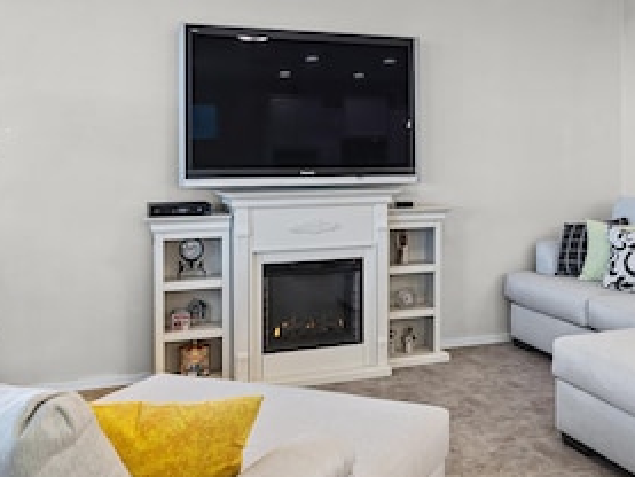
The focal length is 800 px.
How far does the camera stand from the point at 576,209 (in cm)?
521

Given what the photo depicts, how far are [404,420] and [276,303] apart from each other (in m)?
2.09

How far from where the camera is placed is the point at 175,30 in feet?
14.5

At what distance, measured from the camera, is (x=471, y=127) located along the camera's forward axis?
16.3 feet

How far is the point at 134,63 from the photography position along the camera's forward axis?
4.36m

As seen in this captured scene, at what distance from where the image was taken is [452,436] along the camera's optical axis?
3.51 meters

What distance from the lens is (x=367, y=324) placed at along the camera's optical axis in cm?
455

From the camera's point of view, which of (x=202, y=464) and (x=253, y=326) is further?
(x=253, y=326)

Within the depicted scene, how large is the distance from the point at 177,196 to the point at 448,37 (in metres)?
1.91

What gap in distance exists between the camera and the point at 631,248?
4.34 meters

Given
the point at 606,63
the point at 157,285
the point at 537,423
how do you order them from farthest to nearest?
the point at 606,63
the point at 157,285
the point at 537,423

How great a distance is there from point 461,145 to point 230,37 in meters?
1.59

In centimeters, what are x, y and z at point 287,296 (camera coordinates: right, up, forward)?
(-15, -31, 448)

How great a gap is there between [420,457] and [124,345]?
8.34 ft

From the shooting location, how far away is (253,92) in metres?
4.44

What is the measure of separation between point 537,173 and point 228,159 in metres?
2.05

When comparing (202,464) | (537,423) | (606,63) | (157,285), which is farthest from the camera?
(606,63)

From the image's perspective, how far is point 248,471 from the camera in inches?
58.8

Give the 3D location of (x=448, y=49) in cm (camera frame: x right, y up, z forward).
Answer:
(82, 119, 486)

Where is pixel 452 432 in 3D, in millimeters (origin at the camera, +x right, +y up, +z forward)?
(606, -847, 3564)

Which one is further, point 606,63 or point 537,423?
point 606,63

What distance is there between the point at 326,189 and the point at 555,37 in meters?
1.90
